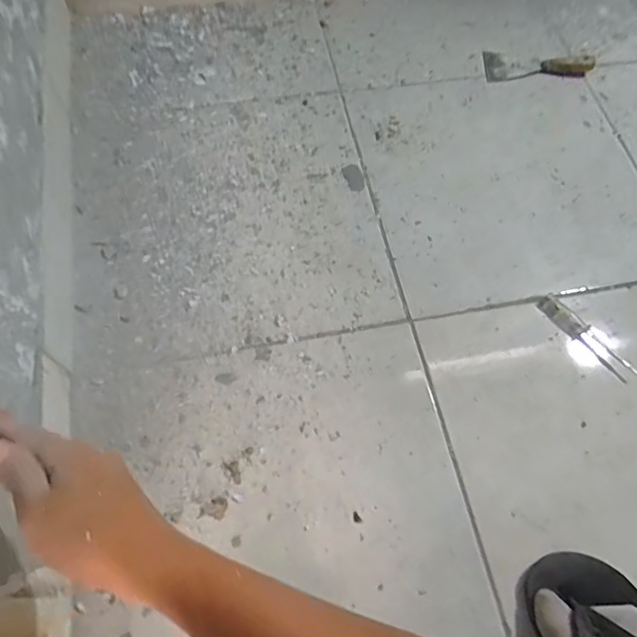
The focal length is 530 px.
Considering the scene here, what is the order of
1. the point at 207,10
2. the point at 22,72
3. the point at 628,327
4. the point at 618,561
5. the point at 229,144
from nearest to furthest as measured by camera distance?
the point at 618,561 < the point at 22,72 < the point at 628,327 < the point at 229,144 < the point at 207,10

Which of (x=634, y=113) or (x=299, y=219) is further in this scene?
(x=634, y=113)

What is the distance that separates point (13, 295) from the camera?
495 millimetres

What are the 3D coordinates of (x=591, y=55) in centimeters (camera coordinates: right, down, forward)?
(44.5, -43.0, 86.8)

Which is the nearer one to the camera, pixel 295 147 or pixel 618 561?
pixel 618 561

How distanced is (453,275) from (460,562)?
1.105 ft

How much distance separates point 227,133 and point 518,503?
61.4 cm

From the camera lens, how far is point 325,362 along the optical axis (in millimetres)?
629

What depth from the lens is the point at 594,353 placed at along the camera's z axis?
25.29 inches

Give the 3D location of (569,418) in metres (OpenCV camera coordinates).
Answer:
(0.289, 0.116, 0.612)

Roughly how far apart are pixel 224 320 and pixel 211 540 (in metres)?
0.25

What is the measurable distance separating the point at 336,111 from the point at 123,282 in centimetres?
40.4

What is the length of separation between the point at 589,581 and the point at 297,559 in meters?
0.29

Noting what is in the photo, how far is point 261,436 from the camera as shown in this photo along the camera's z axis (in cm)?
58.8

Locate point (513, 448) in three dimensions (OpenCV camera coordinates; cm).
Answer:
(21.9, 14.6, 59.6)

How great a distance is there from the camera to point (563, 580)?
1.752 ft

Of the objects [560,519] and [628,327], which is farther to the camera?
[628,327]

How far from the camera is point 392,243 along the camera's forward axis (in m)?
0.71

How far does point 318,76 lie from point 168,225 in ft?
1.13

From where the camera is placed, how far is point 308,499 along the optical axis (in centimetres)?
56.2

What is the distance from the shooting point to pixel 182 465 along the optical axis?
0.57m

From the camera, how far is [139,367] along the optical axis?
0.62 meters

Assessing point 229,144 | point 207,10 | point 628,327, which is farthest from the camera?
point 207,10
